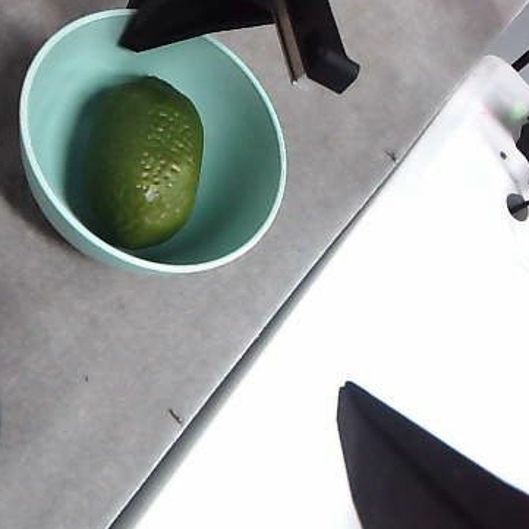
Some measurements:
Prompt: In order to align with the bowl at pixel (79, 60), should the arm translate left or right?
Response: left

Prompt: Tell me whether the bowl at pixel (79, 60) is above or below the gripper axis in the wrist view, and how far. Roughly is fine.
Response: 44 millimeters up

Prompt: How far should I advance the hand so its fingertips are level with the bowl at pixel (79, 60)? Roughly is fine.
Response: 198 millimeters

